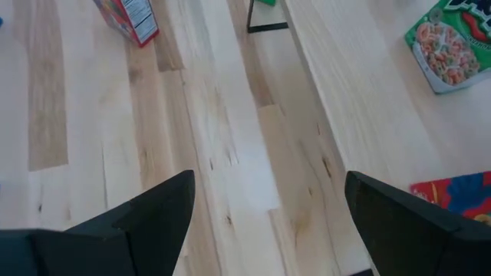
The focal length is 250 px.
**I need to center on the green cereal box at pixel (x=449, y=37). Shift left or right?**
right

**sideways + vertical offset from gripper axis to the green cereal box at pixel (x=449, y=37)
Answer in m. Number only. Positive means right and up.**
0.167, 0.064

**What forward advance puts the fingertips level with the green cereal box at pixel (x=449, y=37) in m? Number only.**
0.140

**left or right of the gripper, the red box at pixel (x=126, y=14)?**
left

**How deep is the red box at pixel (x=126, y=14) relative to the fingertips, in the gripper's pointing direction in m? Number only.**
0.263

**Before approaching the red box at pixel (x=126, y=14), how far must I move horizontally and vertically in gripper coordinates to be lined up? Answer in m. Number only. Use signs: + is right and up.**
-0.170, 0.097

